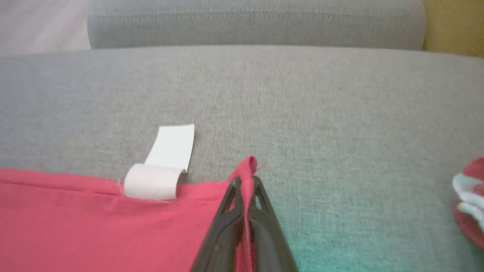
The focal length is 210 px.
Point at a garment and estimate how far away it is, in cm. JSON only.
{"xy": [72, 244], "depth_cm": 10.4}
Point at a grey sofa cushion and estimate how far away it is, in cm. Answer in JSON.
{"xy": [133, 20], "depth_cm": 30.7}
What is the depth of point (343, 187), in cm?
11.9
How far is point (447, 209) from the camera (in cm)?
11.2
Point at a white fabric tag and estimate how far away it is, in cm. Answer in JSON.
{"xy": [153, 176], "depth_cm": 11.4}
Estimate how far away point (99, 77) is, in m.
0.181
